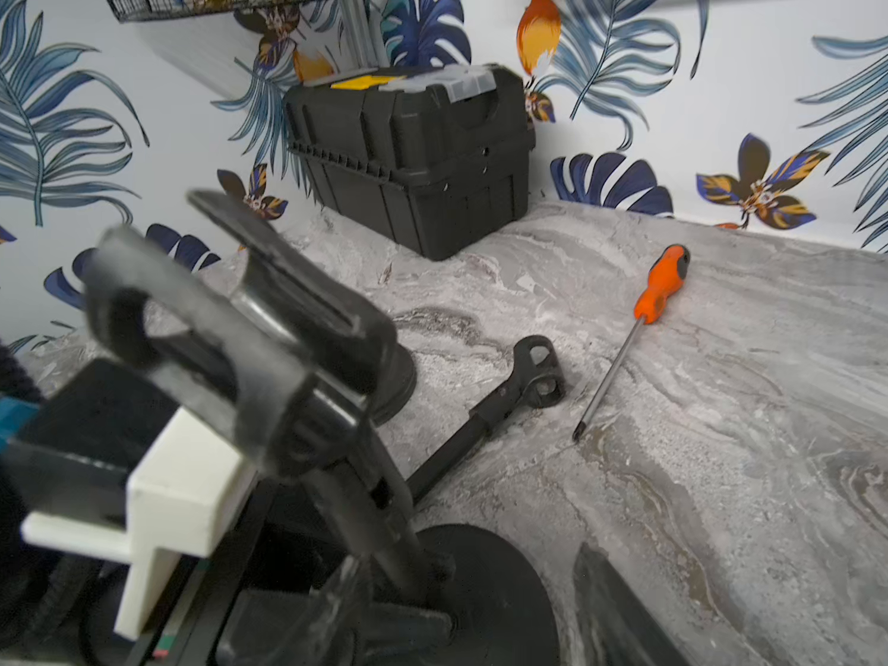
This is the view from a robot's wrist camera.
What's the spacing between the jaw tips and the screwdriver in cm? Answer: 37.6 cm.
